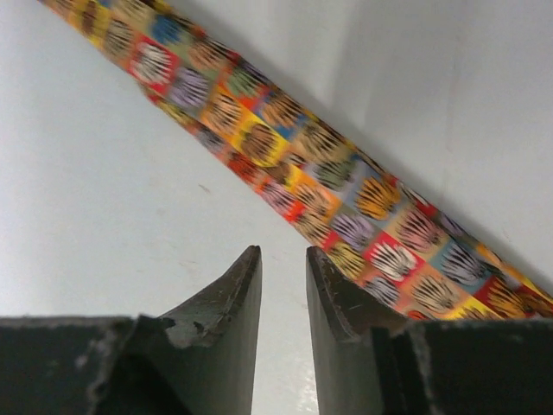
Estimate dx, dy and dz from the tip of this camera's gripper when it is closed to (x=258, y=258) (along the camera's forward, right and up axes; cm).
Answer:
(0.1, -0.9, -0.2)

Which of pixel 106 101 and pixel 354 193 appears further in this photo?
pixel 106 101

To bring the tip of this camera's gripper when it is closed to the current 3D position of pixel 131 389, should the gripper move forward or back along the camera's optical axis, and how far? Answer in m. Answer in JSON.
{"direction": "back", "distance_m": 0.110}

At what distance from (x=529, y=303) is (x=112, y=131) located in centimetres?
22.9

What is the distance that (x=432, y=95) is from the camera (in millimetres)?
146

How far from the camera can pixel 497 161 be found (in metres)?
0.144

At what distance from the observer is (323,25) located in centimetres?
15.5

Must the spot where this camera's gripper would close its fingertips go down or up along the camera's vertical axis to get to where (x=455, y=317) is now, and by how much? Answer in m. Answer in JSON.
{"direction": "down", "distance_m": 0.030}

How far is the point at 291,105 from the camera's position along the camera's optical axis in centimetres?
16.6

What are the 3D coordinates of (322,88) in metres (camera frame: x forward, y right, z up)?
(0.163, 0.020, 0.052)

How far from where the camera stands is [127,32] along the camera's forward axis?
184mm

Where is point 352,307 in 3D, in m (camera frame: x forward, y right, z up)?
(0.084, 0.017, -0.023)

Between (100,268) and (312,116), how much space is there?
191 millimetres

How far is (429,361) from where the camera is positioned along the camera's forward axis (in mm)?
33

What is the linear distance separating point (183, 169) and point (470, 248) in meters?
0.149

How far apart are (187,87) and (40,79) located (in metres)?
0.118

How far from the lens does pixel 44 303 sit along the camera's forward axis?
30.8cm

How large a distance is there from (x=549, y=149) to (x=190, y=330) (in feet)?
0.467

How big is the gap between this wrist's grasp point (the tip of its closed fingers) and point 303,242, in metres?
0.043

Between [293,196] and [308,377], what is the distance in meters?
0.112

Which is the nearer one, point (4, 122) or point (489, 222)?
point (489, 222)

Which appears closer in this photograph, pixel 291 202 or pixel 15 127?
pixel 291 202

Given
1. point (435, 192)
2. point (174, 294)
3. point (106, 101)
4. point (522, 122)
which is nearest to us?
point (522, 122)

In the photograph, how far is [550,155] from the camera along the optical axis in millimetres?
136

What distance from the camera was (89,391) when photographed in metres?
0.032

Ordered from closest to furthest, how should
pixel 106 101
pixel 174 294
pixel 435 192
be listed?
pixel 435 192 → pixel 106 101 → pixel 174 294

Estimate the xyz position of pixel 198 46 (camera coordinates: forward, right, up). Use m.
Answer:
(0.173, -0.036, 0.075)
